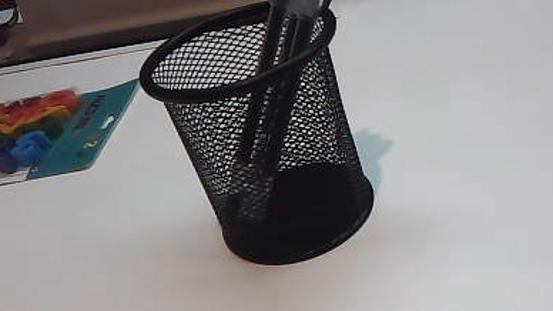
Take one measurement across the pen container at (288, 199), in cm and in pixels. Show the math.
Real span ≈ 12.9 cm
Edge pixels: (225, 13), (307, 258)
Span in pixels = √((307 − 225)² + (258 − 13)²) = 258 px
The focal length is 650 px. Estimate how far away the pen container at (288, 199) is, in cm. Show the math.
Distance = focal length × real span / span in pixels = 650 × 12.9 / 258 = 32.5 cm
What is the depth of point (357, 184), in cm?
32.6
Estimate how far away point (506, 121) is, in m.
0.369
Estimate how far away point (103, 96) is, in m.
0.541
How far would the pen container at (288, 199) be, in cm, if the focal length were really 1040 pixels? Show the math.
Distance = focal length × real span / span in pixels = 1040 × 12.9 / 258 = 52.0 cm
